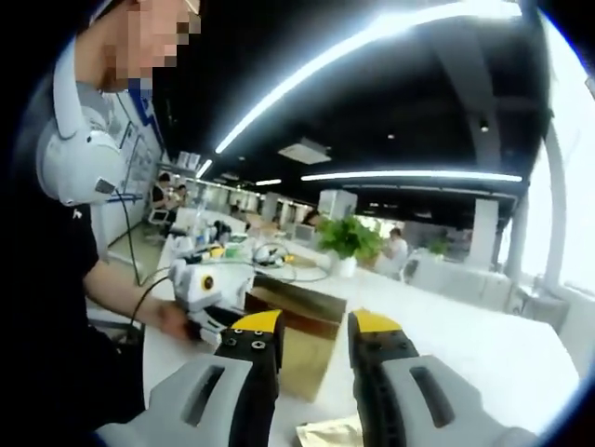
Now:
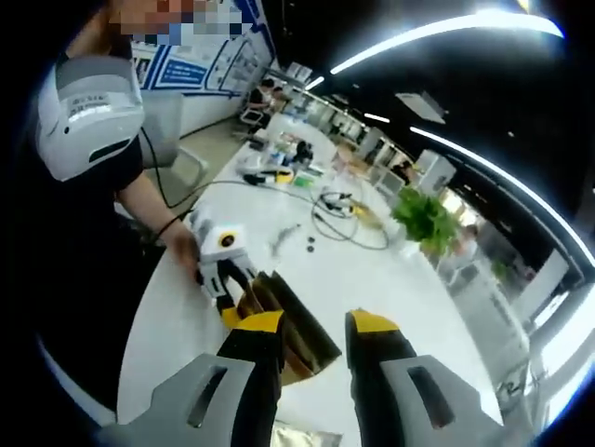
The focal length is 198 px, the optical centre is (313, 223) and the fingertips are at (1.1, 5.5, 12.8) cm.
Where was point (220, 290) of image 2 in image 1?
[220, 326]
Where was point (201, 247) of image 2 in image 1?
[187, 296]
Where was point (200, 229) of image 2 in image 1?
[180, 283]
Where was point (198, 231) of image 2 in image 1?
[179, 285]
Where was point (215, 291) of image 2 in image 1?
[215, 328]
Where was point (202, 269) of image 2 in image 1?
[194, 317]
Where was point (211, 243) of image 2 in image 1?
[196, 288]
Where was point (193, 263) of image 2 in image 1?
[182, 317]
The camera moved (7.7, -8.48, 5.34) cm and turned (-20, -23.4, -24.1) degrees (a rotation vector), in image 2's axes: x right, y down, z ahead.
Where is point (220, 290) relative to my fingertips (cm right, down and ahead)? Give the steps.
Match in image 1: (220, 326)
Lens distortion: too large to triangulate
Estimated depth ≈ 24.5 cm
Right of the camera ≈ -13.0 cm
Down from the camera ≈ 9.3 cm
From the fingertips = (right, down, depth) − fingertips = (-13.0, 9.3, 24.5) − (1.1, 5.5, 12.8) = (-14.1, 3.8, 11.7) cm
Would closing now pinch that exact spot? no
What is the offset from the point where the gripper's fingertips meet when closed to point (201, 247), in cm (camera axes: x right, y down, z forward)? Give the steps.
Match in image 1: (187, 296)
Lens distortion: too large to triangulate
Estimated depth ≈ 24.8 cm
Right of the camera ≈ -15.9 cm
Down from the camera ≈ 3.3 cm
From the fingertips = (right, down, depth) − fingertips = (-15.9, 3.3, 24.8) − (1.1, 5.5, 12.8) = (-17.0, -2.2, 12.0) cm
Would closing now pinch that exact spot? no
